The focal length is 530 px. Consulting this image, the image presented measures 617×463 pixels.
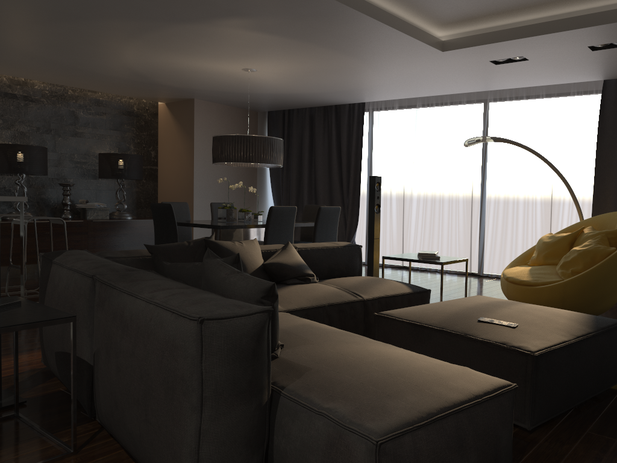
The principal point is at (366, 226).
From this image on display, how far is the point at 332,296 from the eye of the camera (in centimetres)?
347

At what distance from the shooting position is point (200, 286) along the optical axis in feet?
7.78

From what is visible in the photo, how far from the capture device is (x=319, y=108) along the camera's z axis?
8669 mm

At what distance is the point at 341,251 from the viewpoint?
442 cm

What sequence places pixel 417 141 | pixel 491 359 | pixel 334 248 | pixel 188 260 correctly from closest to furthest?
pixel 491 359 < pixel 188 260 < pixel 334 248 < pixel 417 141

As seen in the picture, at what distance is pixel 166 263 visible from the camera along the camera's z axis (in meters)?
2.54

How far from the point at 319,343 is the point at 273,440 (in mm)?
525

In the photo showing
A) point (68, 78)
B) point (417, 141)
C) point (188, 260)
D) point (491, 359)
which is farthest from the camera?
point (417, 141)

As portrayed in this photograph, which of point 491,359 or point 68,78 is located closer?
point 491,359

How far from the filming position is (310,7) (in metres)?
4.04

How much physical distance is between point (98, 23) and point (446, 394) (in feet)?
14.5

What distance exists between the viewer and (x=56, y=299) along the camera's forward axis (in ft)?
8.95

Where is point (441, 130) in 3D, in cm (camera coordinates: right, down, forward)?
(110, -141, 780)

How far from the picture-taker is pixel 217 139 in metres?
5.84

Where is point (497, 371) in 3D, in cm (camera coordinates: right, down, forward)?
(61, 68, 248)

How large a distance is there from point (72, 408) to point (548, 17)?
179 inches

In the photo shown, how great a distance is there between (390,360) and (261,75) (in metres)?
5.02

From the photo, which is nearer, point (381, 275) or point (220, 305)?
point (220, 305)

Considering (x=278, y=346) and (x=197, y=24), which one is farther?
(x=197, y=24)

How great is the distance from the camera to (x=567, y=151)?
6.78m

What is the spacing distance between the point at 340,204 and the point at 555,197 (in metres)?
3.33

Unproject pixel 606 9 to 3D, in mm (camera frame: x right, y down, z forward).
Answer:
(1973, -1778, 4360)

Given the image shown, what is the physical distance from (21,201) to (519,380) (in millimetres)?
4441
